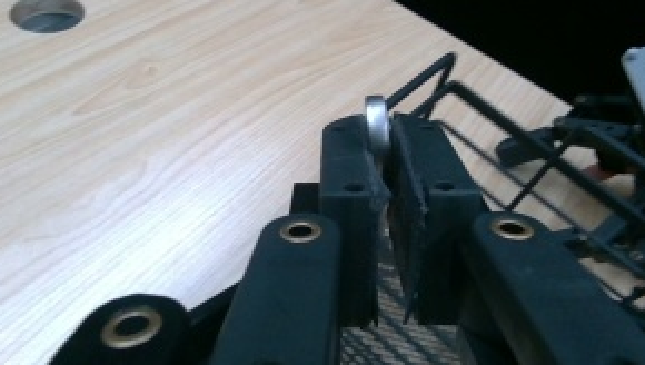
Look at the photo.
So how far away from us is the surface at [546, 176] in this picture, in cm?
~35.8cm
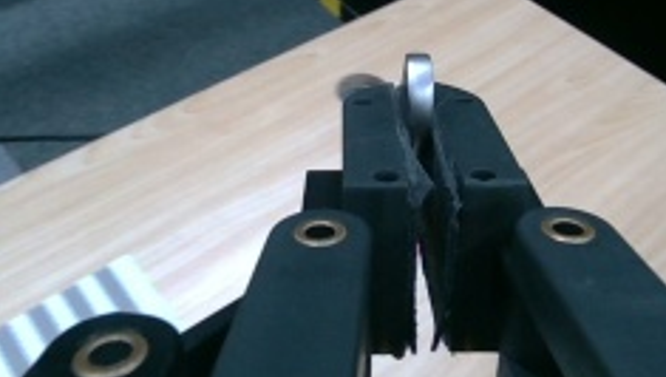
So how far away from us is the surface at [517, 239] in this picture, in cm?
~7.8cm
